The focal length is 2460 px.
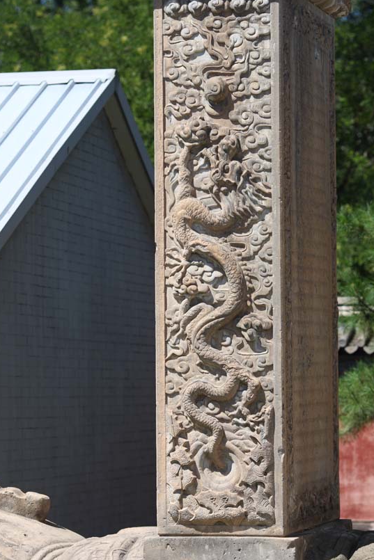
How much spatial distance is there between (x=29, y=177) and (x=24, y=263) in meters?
1.21

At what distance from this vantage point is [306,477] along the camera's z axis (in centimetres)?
1260

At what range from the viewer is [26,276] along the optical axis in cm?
2111

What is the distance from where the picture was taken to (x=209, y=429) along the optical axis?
474 inches

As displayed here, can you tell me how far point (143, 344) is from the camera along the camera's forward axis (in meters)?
26.1

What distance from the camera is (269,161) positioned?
12.1 m

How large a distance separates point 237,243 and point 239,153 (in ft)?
1.50

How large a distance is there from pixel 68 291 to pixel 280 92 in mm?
10663

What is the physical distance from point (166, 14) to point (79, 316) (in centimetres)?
1069

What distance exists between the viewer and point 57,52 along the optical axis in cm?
4433

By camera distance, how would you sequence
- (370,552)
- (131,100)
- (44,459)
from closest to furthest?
1. (370,552)
2. (44,459)
3. (131,100)

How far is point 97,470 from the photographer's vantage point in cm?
2365

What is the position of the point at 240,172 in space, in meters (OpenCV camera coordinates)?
(0.27, -0.53, 12.15)

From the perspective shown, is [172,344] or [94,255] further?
[94,255]

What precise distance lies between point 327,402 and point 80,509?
31.4 ft

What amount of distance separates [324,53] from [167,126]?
157 centimetres

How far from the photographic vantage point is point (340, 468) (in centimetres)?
2929

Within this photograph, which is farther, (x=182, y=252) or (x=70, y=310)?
(x=70, y=310)

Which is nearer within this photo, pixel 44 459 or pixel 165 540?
pixel 165 540

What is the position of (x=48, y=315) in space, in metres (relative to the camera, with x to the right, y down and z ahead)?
(-1.23, 0.31, 21.80)

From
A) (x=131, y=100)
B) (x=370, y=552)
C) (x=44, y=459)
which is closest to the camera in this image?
(x=370, y=552)

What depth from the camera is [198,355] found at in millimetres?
12095

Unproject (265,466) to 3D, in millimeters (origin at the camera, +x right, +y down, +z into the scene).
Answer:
(377, 902, 11878)
